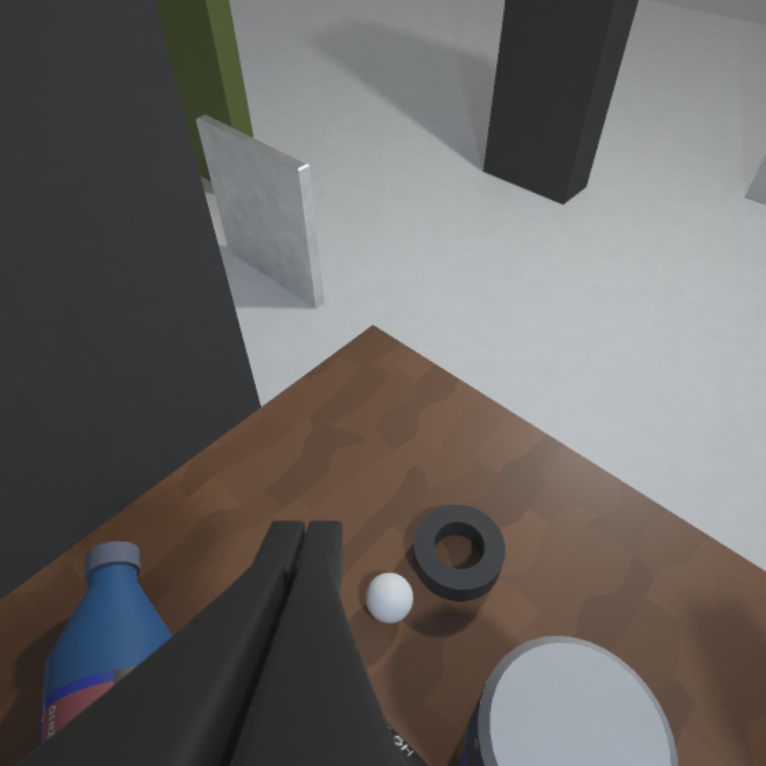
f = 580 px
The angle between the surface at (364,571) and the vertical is 90 degrees.
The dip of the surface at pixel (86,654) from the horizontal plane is 2 degrees.
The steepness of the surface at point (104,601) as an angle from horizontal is 27 degrees.
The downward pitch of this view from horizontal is 49 degrees.
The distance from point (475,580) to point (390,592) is 5 cm.
